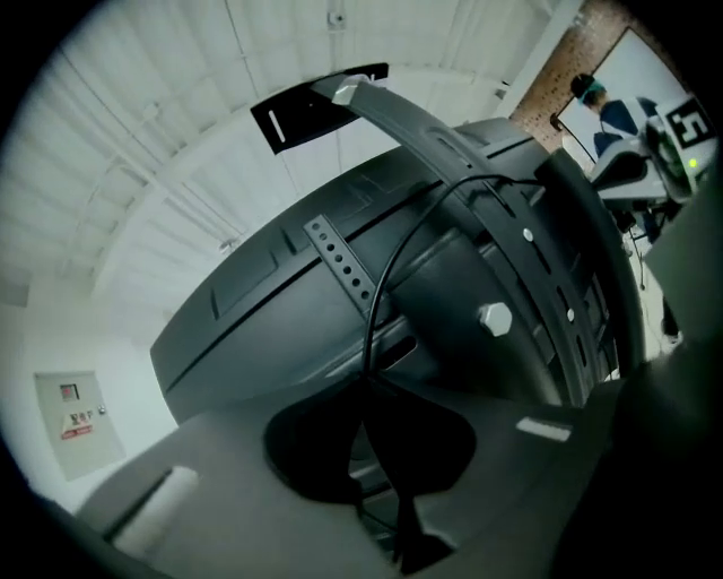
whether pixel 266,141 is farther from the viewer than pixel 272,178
no

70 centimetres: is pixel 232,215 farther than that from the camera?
yes

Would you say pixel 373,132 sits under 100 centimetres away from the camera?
no

